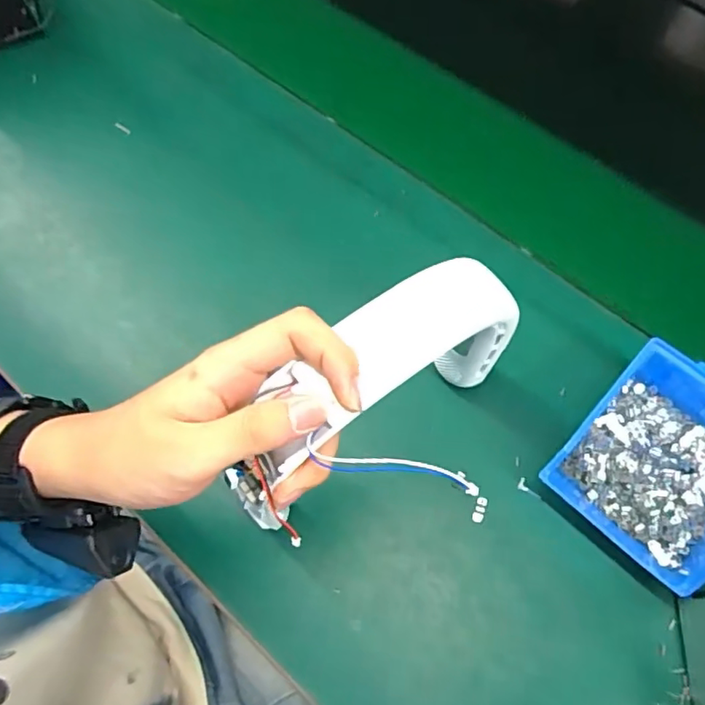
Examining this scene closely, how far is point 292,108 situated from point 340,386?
1.457 feet

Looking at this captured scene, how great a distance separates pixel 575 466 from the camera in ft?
1.395

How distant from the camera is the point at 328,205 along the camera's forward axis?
1.891ft

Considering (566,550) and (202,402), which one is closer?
(202,402)

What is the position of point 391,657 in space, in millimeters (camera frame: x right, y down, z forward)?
(27, 211, 385)

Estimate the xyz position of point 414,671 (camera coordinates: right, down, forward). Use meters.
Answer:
(0.043, 0.218, 0.381)

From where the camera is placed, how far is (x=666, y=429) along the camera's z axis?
17.37 inches

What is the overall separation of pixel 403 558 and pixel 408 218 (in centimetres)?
31.9

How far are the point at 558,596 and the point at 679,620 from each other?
85 mm

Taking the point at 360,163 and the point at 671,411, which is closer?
the point at 671,411

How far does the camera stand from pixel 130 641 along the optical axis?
0.442m

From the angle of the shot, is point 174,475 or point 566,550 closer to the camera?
point 174,475

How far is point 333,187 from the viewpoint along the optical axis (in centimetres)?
57.7

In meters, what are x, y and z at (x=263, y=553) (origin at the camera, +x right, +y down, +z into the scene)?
(-0.066, 0.151, 0.424)

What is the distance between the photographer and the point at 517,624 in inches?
15.41

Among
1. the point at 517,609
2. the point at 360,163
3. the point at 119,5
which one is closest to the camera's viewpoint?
the point at 517,609

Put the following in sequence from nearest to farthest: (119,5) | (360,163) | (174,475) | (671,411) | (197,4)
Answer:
1. (174,475)
2. (671,411)
3. (360,163)
4. (119,5)
5. (197,4)

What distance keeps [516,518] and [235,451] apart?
25.8cm

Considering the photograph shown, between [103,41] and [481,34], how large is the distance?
1.367m

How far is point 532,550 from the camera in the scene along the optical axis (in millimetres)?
415

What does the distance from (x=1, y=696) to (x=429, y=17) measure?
191.1cm

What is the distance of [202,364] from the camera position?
0.269 metres

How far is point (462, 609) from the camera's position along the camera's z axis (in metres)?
0.396
